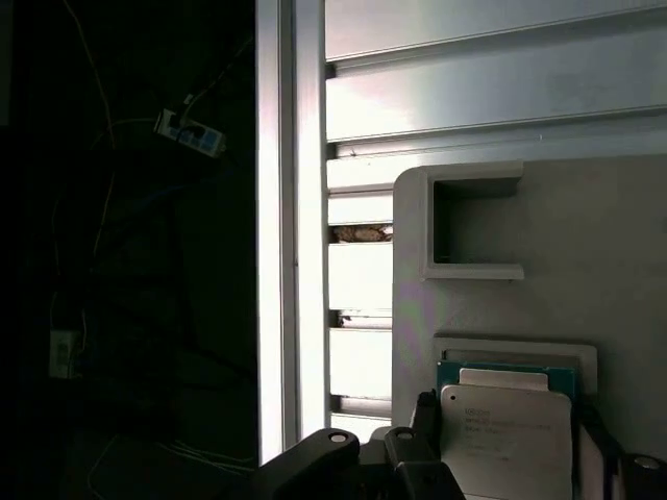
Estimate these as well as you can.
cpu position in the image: x=508, y=443
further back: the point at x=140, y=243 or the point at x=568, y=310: the point at x=140, y=243
